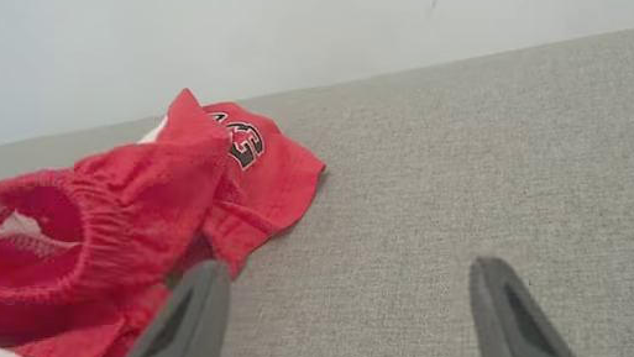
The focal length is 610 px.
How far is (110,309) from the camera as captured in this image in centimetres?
21.2

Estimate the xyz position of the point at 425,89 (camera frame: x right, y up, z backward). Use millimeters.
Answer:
(67, 54, -373)

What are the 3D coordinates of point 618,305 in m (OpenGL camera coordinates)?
(0.096, -0.040, -0.181)

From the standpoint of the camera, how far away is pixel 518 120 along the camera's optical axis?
0.971 feet

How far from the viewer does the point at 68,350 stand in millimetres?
192

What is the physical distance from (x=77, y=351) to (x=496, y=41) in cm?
46.2

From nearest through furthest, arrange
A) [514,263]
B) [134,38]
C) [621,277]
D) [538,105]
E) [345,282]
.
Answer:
[621,277], [514,263], [345,282], [538,105], [134,38]

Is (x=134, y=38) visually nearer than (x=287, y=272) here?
No

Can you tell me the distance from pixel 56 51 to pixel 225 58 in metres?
0.192

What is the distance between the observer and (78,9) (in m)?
0.652

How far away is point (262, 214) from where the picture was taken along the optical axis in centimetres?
27.2

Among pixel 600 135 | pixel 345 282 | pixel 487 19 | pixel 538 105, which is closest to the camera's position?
pixel 345 282

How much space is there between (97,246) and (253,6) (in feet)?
1.417

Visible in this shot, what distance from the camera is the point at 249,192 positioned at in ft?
0.929

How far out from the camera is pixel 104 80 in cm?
68.5

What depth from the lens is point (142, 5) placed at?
630 mm

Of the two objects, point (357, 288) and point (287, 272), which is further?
point (287, 272)

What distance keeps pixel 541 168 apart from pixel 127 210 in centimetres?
16.7

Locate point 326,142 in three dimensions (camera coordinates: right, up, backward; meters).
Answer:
(0.006, 0.020, -0.339)

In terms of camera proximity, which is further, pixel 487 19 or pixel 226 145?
pixel 487 19

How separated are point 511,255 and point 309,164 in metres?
0.120

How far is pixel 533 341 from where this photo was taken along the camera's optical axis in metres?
0.090

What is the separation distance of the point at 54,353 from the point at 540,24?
478 mm
